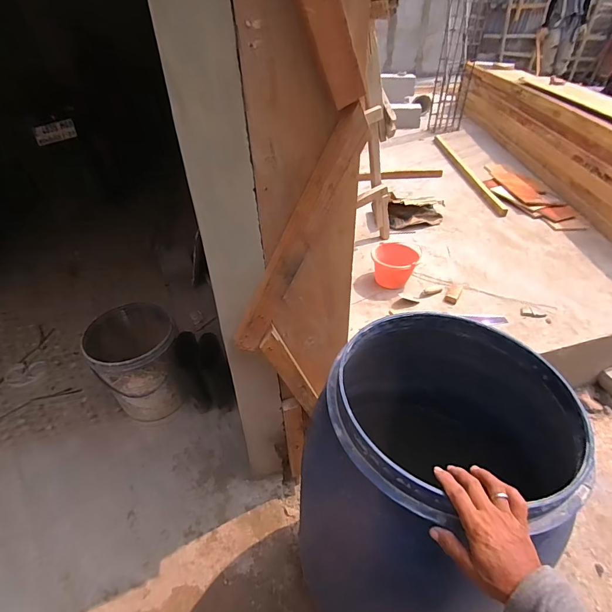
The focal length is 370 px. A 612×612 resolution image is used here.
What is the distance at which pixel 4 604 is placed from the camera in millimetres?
1145

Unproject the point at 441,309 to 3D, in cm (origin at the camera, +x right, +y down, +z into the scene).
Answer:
(67.0, 1.6, 182.2)

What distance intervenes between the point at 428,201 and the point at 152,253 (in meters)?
1.866

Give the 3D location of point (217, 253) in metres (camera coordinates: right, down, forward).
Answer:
(-0.182, -0.108, 0.757)

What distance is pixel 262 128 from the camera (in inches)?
25.11

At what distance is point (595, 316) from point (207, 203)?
6.360 feet

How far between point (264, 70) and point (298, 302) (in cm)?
49.4

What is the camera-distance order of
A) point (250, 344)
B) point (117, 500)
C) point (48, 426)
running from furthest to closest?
point (48, 426), point (117, 500), point (250, 344)

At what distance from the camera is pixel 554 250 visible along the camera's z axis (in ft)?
7.480

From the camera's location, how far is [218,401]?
148.8 cm

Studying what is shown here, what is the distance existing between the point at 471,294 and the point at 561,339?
1.410 feet

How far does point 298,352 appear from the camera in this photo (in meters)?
1.034

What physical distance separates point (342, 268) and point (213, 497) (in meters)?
1.026

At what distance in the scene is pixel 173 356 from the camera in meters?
1.321

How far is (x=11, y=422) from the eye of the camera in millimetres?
1497

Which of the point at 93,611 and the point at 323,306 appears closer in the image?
the point at 323,306

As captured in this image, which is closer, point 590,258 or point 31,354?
point 31,354

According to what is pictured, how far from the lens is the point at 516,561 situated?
0.417m

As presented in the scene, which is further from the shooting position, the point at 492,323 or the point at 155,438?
the point at 492,323

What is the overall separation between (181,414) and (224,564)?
565mm

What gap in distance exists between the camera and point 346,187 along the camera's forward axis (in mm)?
724

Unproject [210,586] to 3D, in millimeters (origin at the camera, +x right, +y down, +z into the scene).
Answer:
(-315, 921, 1210)

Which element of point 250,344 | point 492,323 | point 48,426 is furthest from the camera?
point 492,323
